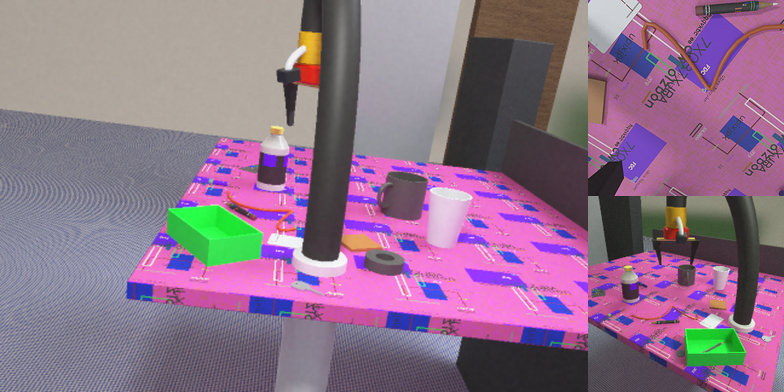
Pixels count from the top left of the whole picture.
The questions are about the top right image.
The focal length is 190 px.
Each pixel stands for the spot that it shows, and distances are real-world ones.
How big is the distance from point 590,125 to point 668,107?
0.13 meters

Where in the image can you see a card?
(605, 20)

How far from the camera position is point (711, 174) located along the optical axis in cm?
31.4

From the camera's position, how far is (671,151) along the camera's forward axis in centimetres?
30.6

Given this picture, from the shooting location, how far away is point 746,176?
31.1 cm

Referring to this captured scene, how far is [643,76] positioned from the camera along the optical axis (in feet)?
0.91

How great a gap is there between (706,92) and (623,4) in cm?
16.3

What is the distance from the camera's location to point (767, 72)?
0.26m

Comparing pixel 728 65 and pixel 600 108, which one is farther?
pixel 600 108

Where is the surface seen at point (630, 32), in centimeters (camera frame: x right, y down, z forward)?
(-7.6, -9.0, 26.1)

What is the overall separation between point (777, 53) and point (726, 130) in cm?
13.4

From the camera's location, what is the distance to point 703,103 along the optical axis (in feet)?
0.92

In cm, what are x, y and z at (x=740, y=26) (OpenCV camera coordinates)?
(7.3, -9.7, 25.0)

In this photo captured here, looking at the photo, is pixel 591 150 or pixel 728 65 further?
pixel 591 150

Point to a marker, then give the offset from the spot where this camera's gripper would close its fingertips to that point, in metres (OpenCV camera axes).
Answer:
(731,8), offset (0.042, -0.153, 0.127)

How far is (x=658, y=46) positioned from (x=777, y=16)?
165 mm

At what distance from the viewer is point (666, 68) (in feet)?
0.89

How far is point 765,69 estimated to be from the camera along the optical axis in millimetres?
263
